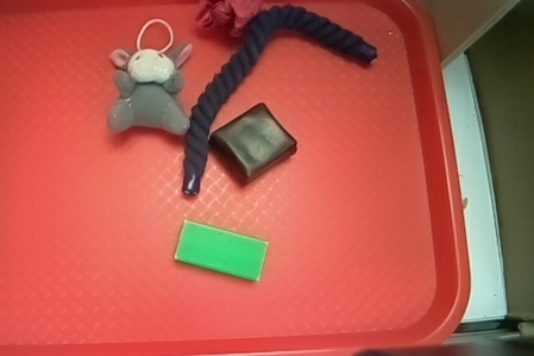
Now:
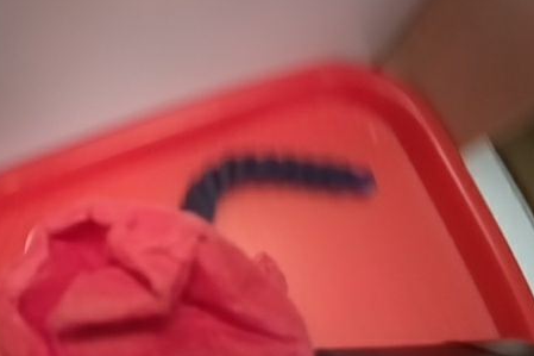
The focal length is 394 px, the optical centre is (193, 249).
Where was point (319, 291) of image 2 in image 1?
[316, 109]
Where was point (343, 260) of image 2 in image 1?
[338, 96]
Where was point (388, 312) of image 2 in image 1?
[356, 138]
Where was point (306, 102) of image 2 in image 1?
out of view
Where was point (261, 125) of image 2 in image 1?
[315, 0]
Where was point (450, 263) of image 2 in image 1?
[409, 125]
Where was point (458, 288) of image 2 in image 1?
[409, 142]
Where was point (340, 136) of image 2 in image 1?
[365, 24]
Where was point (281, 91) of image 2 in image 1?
out of view
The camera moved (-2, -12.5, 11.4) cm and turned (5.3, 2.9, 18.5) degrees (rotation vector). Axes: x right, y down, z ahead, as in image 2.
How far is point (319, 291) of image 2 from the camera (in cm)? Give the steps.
Same point in image 1: (316, 109)
Lens distortion: small
With the camera's turn undone = (316, 109) rotated by (-5.3, -2.9, -18.5) degrees = (249, 123)
Disparity in y = 123 − 291 = -168 px
Pixels from centre = 123 − 249 = -126 px
Depth = (focal length × move down − pixels from centre × move ahead) / disparity = (394 × (-12.5) − (-126) × 11.4) / (-168) = (-4925 − (-1436.4)) / (-168) = -3488.6 / (-168) = 20.8 cm
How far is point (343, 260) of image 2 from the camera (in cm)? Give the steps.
Same point in image 1: (338, 96)
Lens distortion: small
With the camera's turn undone = (338, 96) rotated by (-5.3, -2.9, -18.5) degrees = (264, 105)
Disparity in y = 105 − 260 = -155 px
Pixels from centre = 105 − 249 = -144 px
Depth = (focal length × move down − pixels from centre × move ahead) / disparity = (394 × (-12.5) − (-144) × 11.4) / (-155) = (-4925 − (-1641.6)) / (-155) = -3283.4 / (-155) = 21.2 cm
